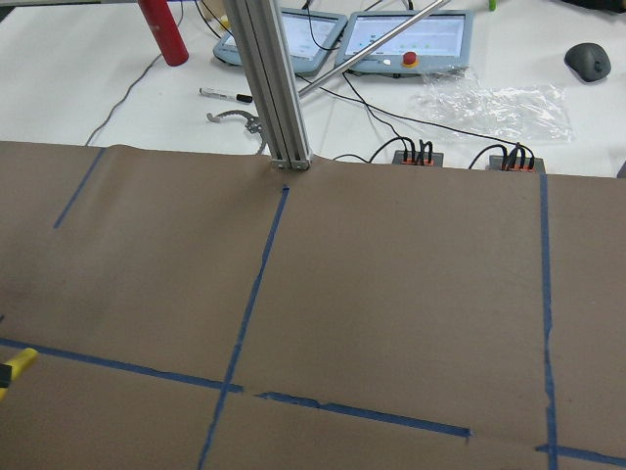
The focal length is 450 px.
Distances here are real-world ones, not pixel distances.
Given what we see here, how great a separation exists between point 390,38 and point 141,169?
2.026 feet

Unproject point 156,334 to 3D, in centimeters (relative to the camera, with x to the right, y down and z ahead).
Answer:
(-22.8, 14.5, 65.2)

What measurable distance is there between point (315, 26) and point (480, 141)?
1.745 feet

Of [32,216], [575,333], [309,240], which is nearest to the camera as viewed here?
[575,333]

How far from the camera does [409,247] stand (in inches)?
26.20

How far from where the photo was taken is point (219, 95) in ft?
3.54

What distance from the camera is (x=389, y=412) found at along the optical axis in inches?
21.46

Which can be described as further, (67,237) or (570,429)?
(67,237)

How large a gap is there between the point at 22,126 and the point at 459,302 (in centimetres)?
112.5

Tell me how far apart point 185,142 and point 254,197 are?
0.34 m

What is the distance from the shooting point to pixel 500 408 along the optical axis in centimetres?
52.9

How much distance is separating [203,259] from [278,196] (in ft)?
0.53

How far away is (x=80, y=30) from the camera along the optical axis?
1361 mm

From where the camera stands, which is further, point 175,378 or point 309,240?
point 309,240

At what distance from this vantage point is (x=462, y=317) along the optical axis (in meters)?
0.60

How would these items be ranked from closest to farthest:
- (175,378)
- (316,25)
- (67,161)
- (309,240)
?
(175,378) → (309,240) → (67,161) → (316,25)

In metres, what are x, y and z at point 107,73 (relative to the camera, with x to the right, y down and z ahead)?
(-0.554, -0.427, 1.208)

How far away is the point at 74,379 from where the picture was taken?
632 millimetres

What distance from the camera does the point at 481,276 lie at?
2.044 ft

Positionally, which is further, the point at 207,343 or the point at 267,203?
the point at 267,203

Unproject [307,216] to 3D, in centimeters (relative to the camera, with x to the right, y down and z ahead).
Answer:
(-1.1, -2.6, 72.4)

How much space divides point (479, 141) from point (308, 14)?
23.14 inches

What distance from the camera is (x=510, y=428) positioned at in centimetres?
51.6
